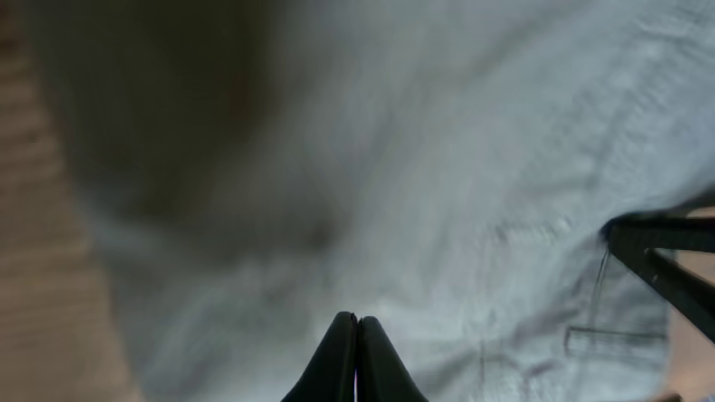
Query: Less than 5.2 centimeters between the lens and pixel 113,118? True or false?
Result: false
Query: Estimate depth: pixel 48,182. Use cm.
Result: 10.8 centimeters
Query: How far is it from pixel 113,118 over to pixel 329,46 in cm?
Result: 6.7 centimeters
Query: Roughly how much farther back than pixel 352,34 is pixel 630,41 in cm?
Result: 3.2 centimeters
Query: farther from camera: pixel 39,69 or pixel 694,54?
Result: pixel 694,54
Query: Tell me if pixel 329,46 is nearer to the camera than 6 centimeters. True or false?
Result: false
